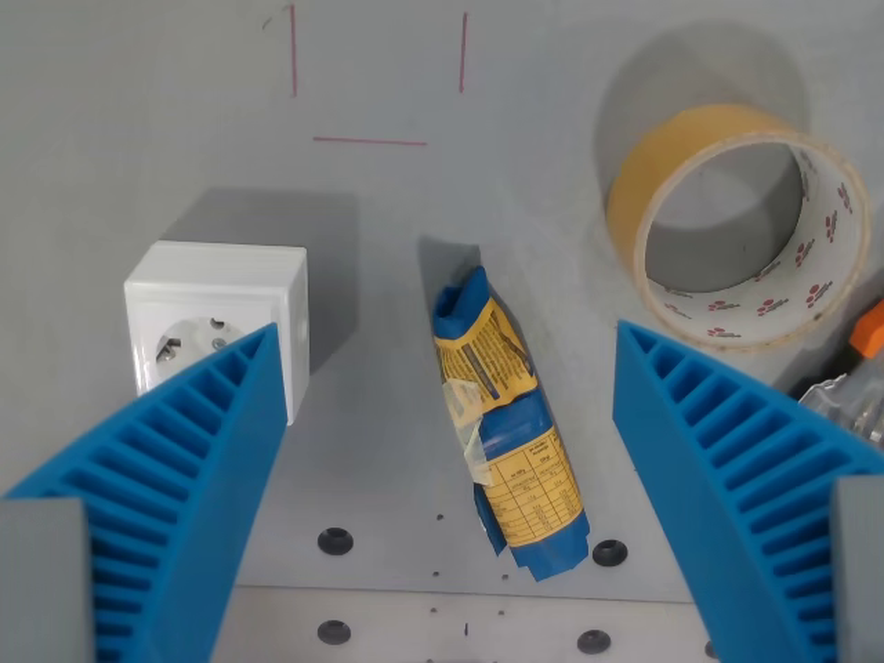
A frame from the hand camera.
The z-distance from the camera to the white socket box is thirty-two centimetres.
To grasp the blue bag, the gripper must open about four centimetres.
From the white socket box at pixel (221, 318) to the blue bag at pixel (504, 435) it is thirteen centimetres.
